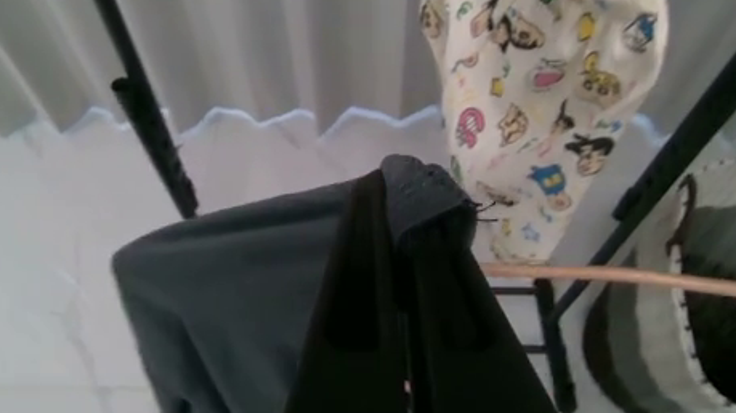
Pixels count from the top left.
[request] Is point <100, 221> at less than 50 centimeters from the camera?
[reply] No.
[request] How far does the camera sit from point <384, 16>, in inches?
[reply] 48.1 inches.
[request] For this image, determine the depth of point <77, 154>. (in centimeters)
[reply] 139.3 centimeters.
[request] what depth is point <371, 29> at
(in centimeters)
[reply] 126.7 centimeters.
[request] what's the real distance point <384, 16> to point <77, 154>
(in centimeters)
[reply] 91.1 centimeters.
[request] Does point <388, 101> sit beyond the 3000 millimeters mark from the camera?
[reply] No.
